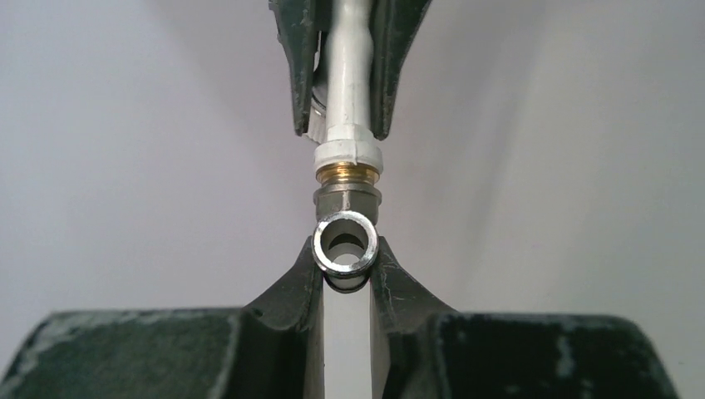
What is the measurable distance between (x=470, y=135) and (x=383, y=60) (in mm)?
310

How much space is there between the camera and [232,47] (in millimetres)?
615

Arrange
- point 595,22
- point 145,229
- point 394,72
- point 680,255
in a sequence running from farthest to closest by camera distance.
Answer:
point 145,229
point 595,22
point 680,255
point 394,72

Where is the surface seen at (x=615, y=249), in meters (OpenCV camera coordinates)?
(0.195, 0.036, 0.264)

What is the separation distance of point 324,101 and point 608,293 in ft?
0.84

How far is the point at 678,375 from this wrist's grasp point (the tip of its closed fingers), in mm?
232

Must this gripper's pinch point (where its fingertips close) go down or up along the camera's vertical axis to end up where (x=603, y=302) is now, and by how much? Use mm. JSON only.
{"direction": "down", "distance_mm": 58}

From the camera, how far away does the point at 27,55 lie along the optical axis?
0.52m

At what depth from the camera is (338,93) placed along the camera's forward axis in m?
0.14

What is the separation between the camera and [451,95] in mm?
477

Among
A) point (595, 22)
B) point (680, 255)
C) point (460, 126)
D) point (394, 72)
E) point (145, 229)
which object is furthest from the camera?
point (145, 229)

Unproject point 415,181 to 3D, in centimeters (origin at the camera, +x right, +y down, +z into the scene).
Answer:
(8.7, -2.8, 51.0)

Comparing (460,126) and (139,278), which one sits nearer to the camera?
(460,126)

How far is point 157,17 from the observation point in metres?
0.56

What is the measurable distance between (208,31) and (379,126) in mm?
579

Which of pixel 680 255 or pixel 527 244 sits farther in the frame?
pixel 527 244

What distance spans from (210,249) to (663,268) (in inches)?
24.94

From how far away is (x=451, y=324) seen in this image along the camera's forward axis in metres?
0.03

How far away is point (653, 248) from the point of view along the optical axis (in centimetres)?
24.4

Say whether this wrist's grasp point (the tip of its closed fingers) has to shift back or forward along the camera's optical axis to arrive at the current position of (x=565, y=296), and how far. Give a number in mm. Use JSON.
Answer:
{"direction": "forward", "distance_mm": 140}

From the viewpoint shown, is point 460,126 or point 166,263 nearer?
point 460,126

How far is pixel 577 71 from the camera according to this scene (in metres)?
0.32

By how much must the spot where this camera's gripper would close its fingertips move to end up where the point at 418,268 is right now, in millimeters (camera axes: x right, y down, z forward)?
(84, 70, 312)

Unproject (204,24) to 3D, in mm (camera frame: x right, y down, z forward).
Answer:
(-253, -297, 598)

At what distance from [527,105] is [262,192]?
478mm

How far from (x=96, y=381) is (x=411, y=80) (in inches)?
23.53

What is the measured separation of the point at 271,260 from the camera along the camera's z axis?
702 millimetres
